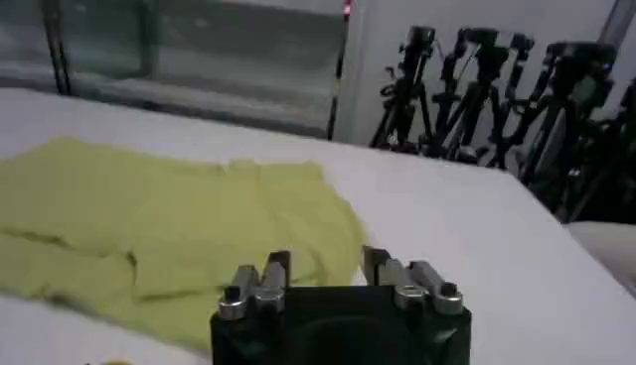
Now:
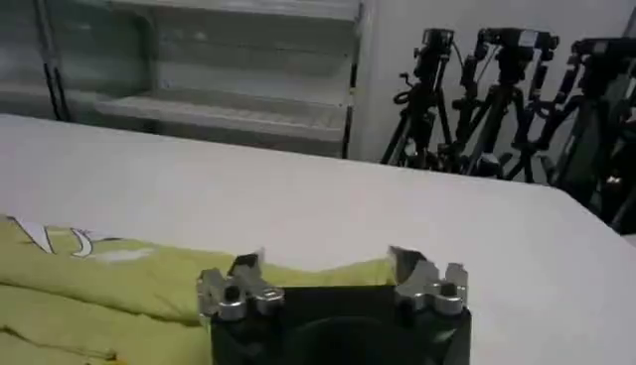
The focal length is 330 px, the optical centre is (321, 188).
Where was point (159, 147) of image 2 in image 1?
[159, 123]
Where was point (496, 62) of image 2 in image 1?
[475, 60]
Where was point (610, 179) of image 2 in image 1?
[571, 172]
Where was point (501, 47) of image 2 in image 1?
[480, 46]
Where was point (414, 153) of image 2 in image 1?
[396, 142]
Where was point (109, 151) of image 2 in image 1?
[115, 124]
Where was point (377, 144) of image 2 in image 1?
[363, 132]
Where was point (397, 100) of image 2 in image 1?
[383, 93]
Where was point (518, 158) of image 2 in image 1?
[493, 151]
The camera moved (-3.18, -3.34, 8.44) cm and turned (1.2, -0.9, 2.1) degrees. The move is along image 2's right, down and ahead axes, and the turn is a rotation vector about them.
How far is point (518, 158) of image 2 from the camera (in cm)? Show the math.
In image 1: (493, 151)
Lens distortion: small
Without the rotation = (493, 151) rotated by (-1.2, 0.9, -2.1) degrees = (498, 151)
Disparity in x = 498 - 518 = -20 px
Pixels from centre = 498 - 321 = 177 px
Depth = (focal length × move right - pixels from centre × move ahead) / disparity = (330 × (-3.18) - 177 × 8.44) / (-20) = (-1049.4 - 1493.88) / (-20) = -2543.28 / (-20) = 127.2 cm
